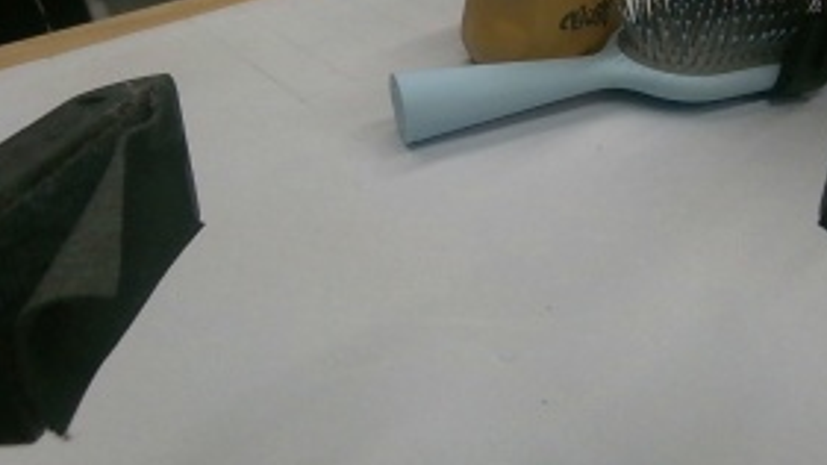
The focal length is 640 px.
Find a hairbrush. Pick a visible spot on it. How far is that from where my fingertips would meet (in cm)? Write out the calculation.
Where the fingertips would meet: pixel (506, 111), depth: about 10.8 cm
Hairbrush: pixel (696, 45), depth: about 28.5 cm
Forward = object depth - fingertip depth = 28.5 - 10.8 = 17.7 cm
Right of the fingertips: about 9.2 cm
Down from the fingertips: about -3.7 cm
Total distance = sqrt(forward^2 + right^2 + down^2) = sqrt(17.7^2 + 9.2^2 + (-3.7)^2) = 20.3 cm
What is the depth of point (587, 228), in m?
0.227
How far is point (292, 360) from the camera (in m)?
0.182
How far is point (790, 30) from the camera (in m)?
0.284
